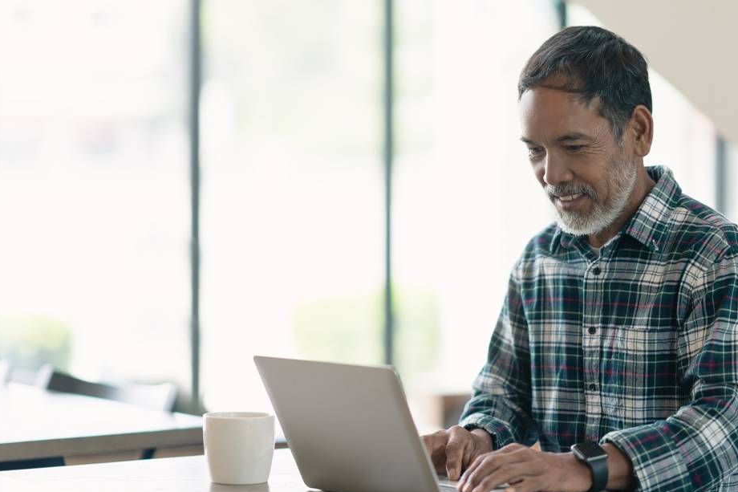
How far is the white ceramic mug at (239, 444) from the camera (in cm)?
298.3
